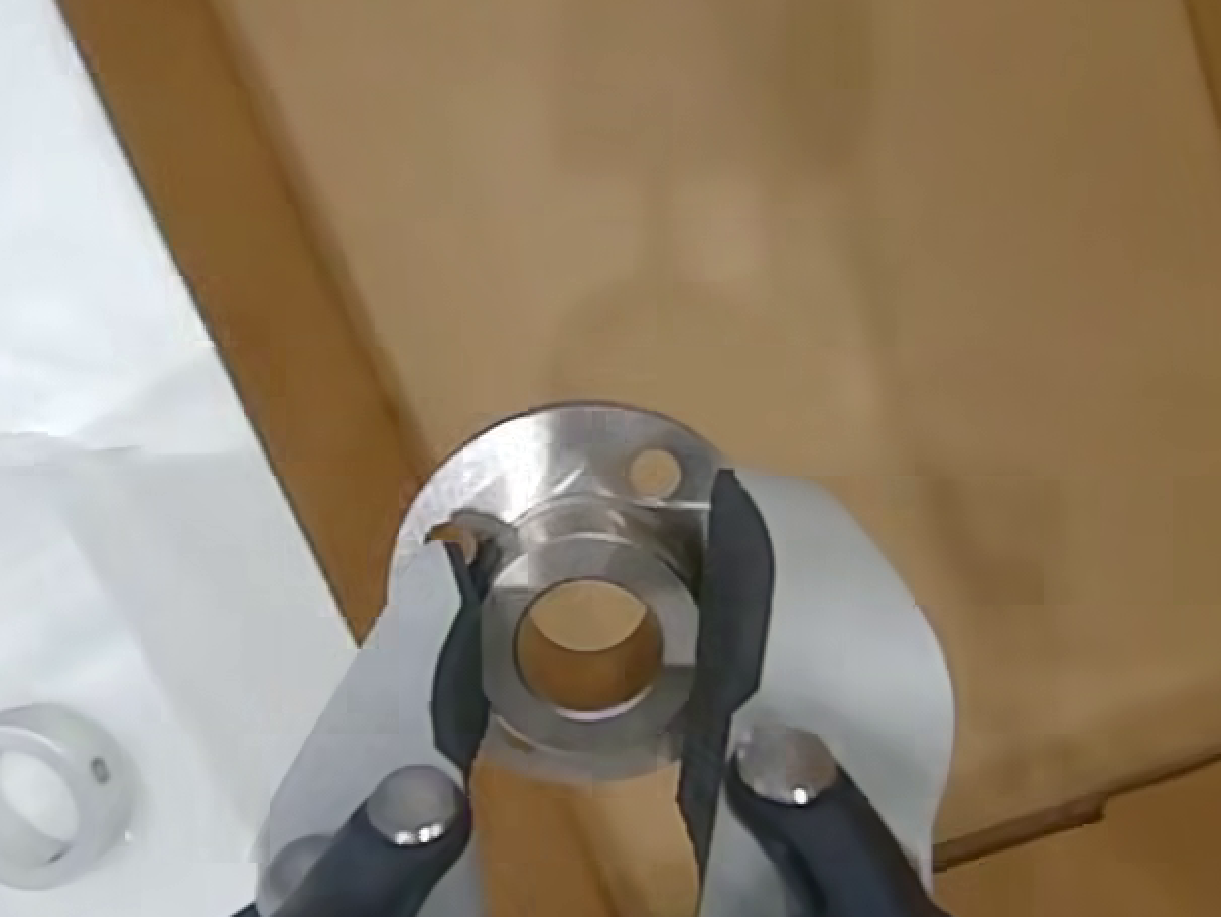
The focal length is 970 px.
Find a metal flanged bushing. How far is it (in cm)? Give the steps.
Position in the image: (563, 496)
Edges: (523, 766), (571, 403)
Span in the image = sqrt((571 - 523)^2 + (766 - 403)^2) = 366 px
Real span ≈ 4.9 cm
Depth = focal length * real span / span in the image = 970 * 4.9 / 366 = 13.0 cm
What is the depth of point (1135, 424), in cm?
23.6
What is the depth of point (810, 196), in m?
0.230
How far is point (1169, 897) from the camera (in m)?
0.224
